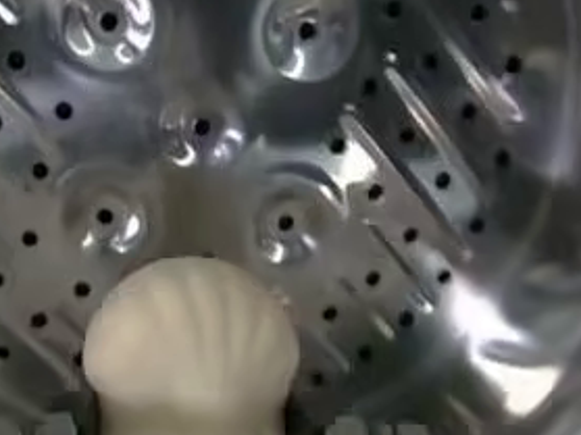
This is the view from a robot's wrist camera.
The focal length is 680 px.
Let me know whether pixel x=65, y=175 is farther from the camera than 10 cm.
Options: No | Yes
Yes
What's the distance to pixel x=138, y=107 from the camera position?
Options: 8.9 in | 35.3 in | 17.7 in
8.9 in
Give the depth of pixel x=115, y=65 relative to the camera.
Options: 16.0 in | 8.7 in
8.7 in
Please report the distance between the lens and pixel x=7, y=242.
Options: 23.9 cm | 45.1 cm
23.9 cm
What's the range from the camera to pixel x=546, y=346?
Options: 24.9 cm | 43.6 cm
24.9 cm
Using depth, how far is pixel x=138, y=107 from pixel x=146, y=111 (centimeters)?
0.3 cm.
